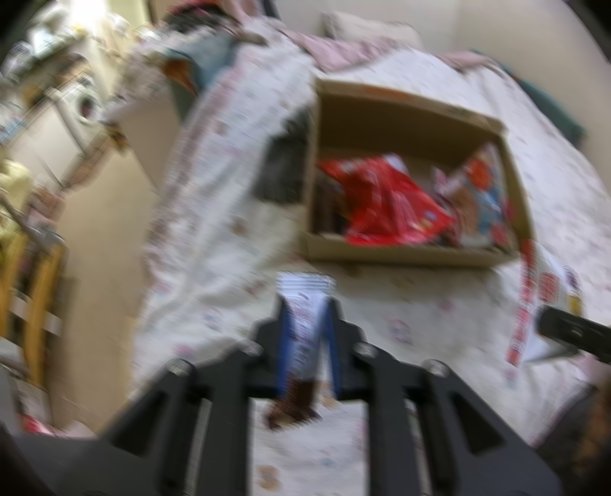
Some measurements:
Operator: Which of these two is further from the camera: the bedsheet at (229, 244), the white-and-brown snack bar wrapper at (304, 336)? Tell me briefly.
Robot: the bedsheet
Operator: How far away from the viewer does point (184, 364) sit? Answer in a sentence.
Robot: It's roughly 6.6 centimetres from the lens.
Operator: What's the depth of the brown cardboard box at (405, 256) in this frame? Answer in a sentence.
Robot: The depth is 21.4 centimetres.
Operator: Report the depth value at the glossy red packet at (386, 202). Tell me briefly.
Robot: Somewhere near 19.0 centimetres.
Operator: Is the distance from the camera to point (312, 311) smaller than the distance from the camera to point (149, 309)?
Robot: Yes
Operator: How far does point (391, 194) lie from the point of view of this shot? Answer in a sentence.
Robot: It's about 19.4 centimetres away.
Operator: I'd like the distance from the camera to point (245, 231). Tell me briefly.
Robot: Maybe 30.3 centimetres.
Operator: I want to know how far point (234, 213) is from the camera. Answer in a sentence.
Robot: The camera is 30.8 centimetres from point (234, 213).
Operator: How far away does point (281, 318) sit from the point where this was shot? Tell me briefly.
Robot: About 9.7 centimetres.
